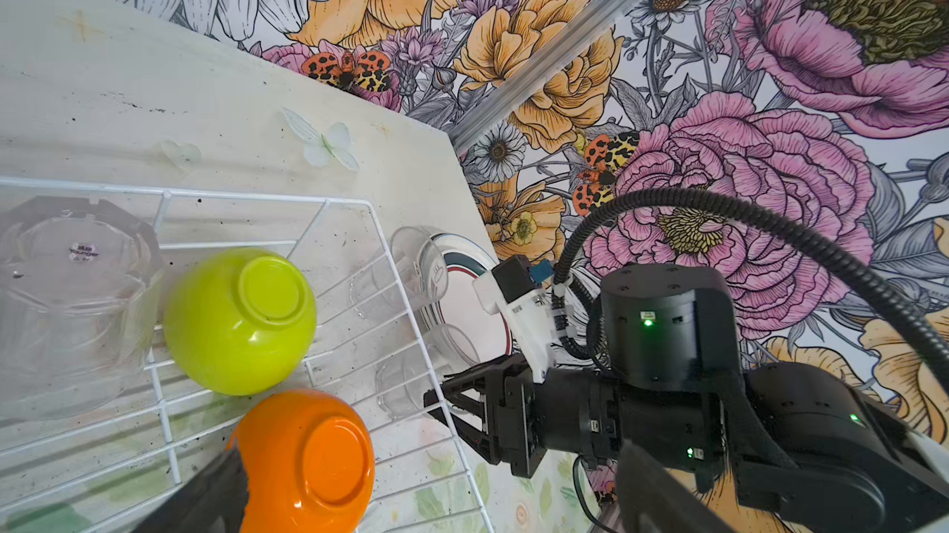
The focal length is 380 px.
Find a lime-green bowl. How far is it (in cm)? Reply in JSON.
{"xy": [239, 314], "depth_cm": 26.0}
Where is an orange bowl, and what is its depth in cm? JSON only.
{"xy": [303, 440], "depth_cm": 25.2}
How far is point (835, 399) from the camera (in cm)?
21.2
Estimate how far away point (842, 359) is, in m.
0.489
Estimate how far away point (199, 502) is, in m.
0.075
